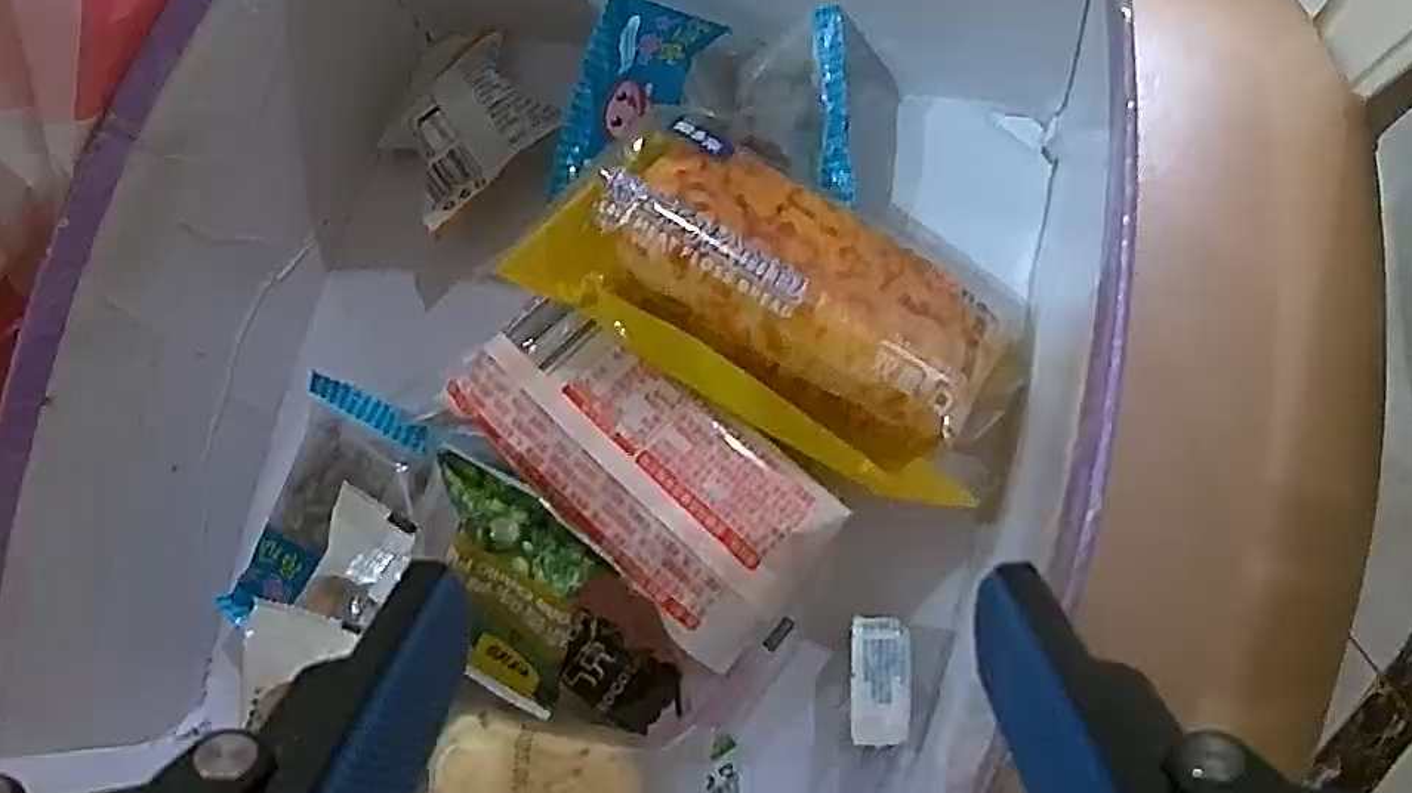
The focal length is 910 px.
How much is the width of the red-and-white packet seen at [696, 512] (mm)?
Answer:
42 mm
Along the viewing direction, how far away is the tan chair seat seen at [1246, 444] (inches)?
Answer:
10.0 in
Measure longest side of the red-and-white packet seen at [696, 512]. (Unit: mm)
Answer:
96 mm
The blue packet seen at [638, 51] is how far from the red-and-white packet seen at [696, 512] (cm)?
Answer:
13.5 cm
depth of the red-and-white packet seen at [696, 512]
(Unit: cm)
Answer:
20.4 cm
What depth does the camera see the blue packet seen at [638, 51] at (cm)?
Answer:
25.5 cm
